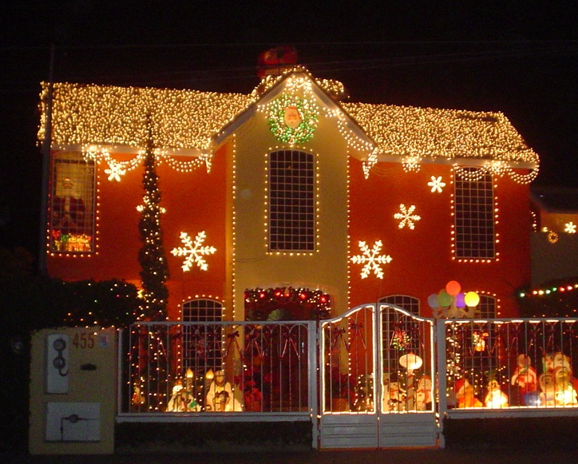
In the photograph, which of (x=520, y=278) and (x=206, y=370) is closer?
(x=206, y=370)

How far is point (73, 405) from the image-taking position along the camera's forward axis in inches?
470

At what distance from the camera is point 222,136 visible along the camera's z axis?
18.4 meters

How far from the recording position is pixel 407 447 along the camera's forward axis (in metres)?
12.2

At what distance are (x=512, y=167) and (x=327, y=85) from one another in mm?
5367

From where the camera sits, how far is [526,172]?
2095 centimetres

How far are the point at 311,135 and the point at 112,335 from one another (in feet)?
28.4

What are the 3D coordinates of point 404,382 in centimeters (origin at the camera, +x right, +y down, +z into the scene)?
(200, 261, 1361)

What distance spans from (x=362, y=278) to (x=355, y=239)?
97cm

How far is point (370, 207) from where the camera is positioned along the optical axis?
20016 millimetres

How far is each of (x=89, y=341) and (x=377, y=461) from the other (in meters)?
4.69

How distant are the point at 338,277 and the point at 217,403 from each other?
7.23 m

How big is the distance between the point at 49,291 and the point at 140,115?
7963mm

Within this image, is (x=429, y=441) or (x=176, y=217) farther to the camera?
(x=176, y=217)

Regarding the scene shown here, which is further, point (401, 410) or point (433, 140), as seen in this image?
point (433, 140)

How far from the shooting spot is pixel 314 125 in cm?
1898

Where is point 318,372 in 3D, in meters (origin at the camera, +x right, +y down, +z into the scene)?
(0.46, 2.21, 12.34)

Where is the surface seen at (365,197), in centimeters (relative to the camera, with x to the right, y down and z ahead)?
(194, -87, 2002)

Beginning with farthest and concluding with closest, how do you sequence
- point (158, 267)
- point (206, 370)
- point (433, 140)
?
point (433, 140)
point (158, 267)
point (206, 370)

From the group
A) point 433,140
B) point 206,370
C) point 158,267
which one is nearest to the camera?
point 206,370

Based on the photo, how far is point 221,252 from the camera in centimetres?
1914

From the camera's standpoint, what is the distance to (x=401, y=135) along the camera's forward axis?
20.4 meters

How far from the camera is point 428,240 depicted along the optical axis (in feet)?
67.1
